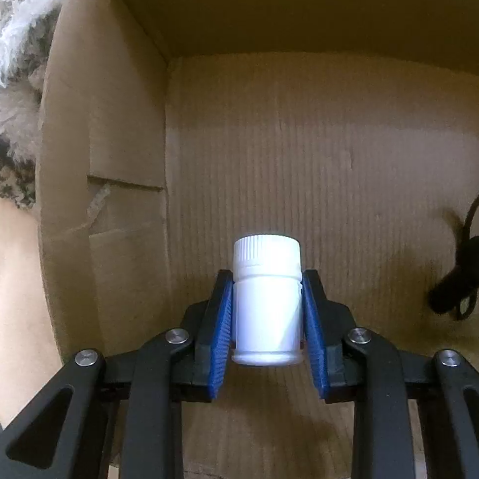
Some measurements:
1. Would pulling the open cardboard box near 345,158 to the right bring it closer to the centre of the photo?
no
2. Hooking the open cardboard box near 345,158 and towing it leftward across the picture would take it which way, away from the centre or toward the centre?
toward the centre
